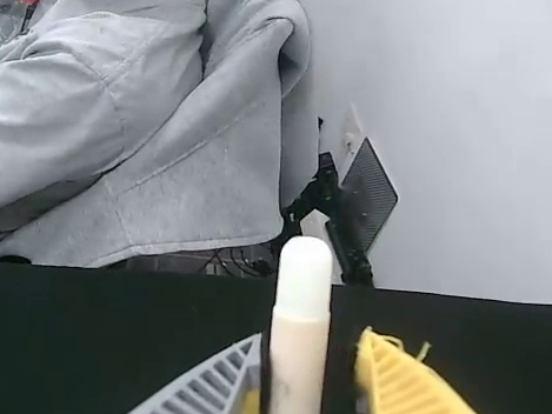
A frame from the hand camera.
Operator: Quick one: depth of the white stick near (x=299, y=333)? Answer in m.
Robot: 0.128 m.
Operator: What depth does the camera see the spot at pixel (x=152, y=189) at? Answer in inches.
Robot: 23.4 in.
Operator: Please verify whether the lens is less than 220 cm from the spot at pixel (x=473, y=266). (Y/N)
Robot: Y.
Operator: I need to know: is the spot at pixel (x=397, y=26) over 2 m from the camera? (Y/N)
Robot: N.
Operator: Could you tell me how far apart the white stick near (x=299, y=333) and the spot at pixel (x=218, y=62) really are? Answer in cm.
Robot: 47.0 cm.
